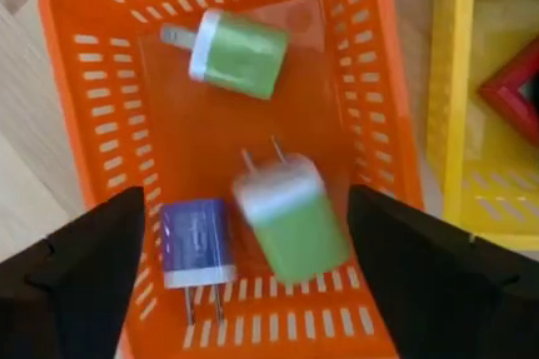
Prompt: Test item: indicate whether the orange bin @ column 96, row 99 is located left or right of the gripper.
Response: Left

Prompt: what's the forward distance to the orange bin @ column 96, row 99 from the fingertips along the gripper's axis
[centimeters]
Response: 5.7 cm

